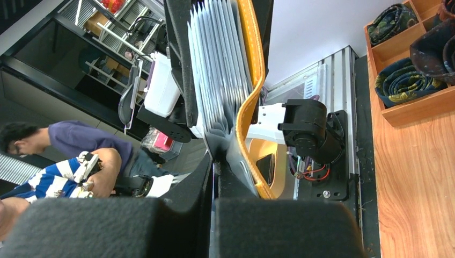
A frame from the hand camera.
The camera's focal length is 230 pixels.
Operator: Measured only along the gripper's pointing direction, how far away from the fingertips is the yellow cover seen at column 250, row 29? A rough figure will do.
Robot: Approx. 4cm
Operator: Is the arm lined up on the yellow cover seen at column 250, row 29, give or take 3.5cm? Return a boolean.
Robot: False
